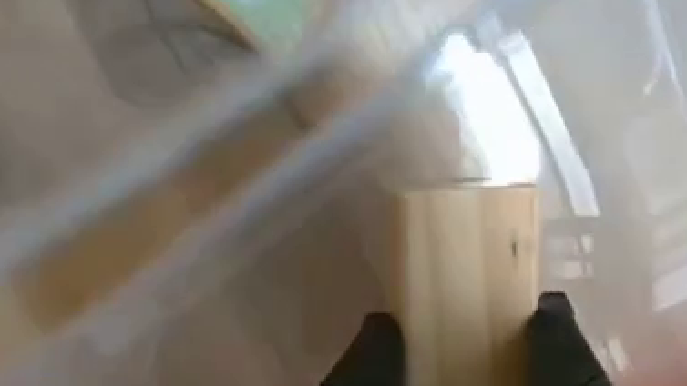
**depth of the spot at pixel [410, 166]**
127 millimetres.

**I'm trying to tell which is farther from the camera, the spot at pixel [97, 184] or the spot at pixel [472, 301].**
The spot at pixel [97, 184].

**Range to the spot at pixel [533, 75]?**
125 millimetres.

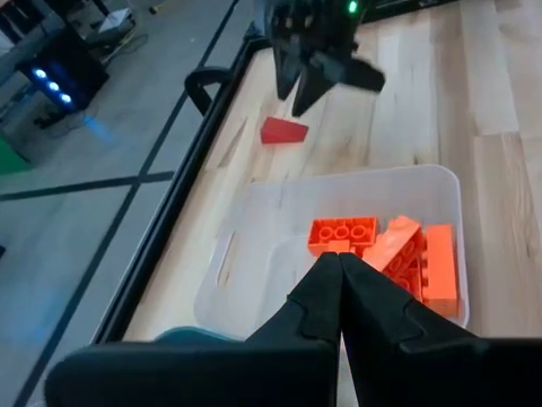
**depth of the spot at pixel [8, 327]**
1941 millimetres.

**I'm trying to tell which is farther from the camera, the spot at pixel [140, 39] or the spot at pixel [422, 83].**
The spot at pixel [140, 39].

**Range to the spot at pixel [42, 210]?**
2562 millimetres.

